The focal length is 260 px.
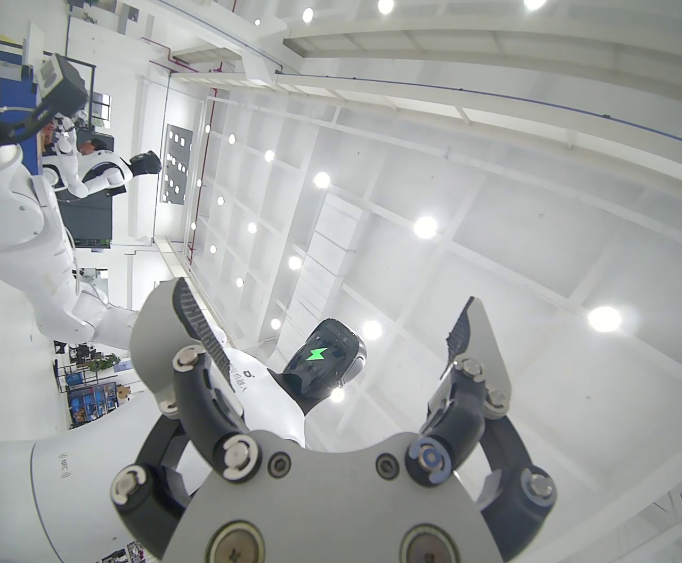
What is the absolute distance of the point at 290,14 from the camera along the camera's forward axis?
7.26 m

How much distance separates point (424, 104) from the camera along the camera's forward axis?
5.40 m

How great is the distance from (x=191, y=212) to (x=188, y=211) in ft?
0.55

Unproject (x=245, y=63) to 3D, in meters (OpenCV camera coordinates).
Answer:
(-2.697, -6.971, 7.504)

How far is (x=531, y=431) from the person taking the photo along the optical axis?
20.649 feet

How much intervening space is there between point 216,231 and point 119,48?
810.5 centimetres

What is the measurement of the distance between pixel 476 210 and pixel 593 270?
2.97 m

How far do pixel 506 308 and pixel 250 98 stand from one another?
41.415 feet

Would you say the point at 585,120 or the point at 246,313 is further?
the point at 246,313

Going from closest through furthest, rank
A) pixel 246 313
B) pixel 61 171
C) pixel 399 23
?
pixel 61 171 < pixel 399 23 < pixel 246 313

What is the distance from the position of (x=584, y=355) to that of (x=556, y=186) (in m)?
4.00

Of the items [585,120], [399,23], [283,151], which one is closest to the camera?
[585,120]

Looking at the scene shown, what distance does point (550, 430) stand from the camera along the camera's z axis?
605.9cm

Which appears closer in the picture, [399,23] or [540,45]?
[540,45]

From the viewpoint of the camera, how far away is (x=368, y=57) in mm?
6689

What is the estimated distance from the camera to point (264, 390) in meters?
0.53

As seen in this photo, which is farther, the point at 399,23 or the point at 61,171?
the point at 399,23

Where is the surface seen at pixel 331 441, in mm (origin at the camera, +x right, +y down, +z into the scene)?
(-27, 5963, 9824)

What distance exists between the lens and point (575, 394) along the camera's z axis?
576.2cm

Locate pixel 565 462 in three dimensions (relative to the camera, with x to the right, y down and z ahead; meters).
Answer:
(5.765, 4.299, 5.735)

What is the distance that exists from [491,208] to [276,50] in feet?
25.81

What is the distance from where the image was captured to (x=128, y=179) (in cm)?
203.9

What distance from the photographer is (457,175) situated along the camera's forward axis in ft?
22.60
